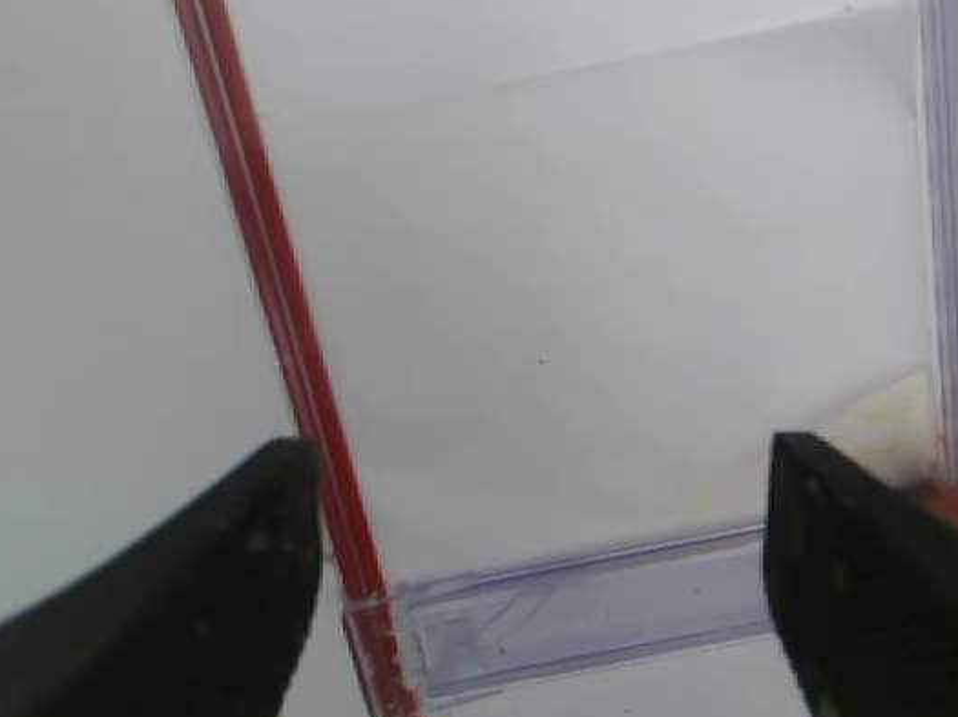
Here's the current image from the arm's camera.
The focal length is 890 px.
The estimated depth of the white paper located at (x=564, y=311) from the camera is 22.3cm.
